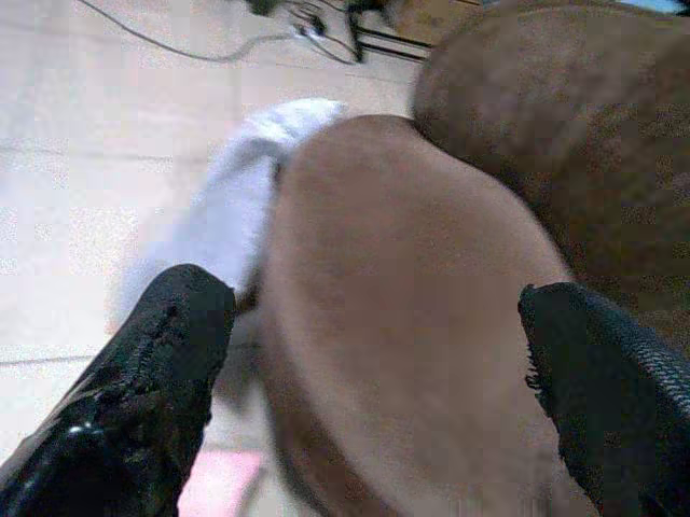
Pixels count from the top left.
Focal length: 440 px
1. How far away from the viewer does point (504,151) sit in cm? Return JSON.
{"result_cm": 84.5}
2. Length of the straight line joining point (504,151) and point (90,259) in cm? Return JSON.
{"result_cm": 88.7}
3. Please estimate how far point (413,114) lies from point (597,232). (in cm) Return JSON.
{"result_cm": 40.6}
